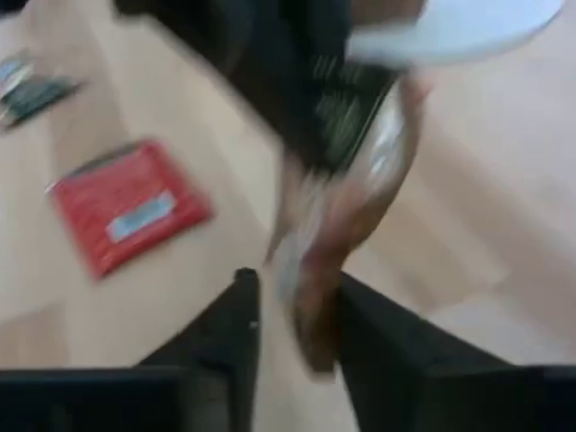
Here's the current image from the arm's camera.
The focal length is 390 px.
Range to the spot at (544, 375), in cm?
Close to 3.8 cm.

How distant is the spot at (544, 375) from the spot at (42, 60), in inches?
The distance is about 14.0 in.

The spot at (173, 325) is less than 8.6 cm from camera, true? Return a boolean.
false

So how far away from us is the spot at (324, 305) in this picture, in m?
Approximately 0.095 m.

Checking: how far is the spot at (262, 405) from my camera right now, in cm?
Looks like 14.1 cm.

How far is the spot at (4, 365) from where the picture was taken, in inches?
The camera is 5.7 in from the spot at (4, 365).

